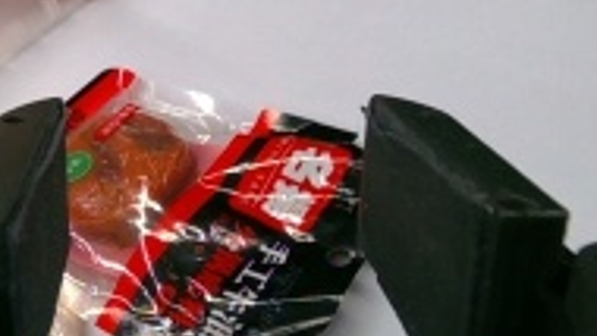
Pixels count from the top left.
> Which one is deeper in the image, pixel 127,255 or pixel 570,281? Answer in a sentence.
The farther one is pixel 127,255.
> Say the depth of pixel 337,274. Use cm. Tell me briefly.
Approximately 22.6 centimeters.
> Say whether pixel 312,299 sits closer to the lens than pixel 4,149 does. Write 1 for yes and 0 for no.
0
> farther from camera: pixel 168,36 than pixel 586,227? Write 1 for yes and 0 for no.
1
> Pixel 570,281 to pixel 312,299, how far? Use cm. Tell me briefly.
About 14.8 centimeters.
